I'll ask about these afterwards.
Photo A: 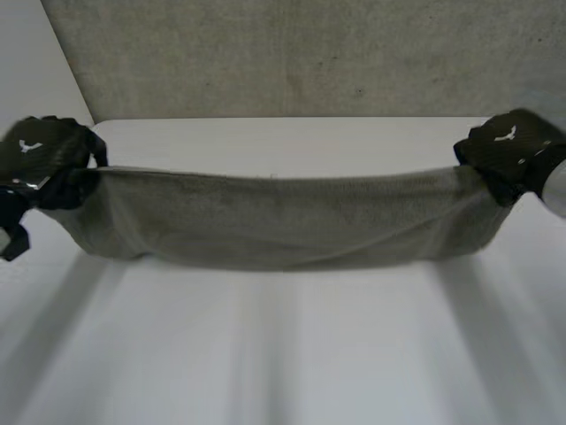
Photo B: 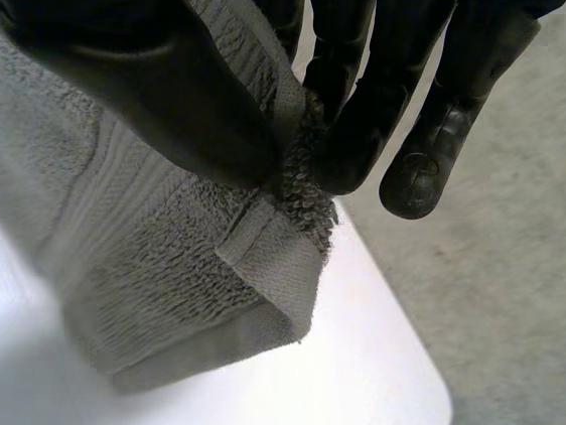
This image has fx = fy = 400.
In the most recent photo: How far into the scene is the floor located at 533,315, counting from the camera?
Approx. 590 mm
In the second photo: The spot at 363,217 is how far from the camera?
Approx. 707 mm
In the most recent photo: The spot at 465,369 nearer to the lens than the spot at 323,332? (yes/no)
No
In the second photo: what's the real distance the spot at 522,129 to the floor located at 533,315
Approx. 280 mm
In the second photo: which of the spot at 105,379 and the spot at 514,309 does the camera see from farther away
The spot at 514,309
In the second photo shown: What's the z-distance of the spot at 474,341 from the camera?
Approx. 639 mm
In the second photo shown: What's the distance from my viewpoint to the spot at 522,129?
Approx. 564 mm
